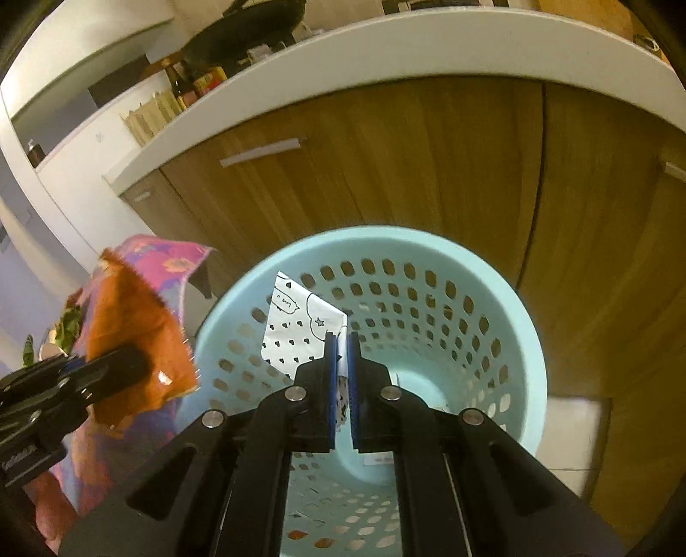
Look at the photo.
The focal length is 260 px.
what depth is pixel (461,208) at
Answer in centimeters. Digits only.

24.3

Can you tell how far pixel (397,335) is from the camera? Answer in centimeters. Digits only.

31.9

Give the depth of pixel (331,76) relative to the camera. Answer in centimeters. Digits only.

16.8

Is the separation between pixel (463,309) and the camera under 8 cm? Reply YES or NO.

NO

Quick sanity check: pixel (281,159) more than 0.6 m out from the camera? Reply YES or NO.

NO

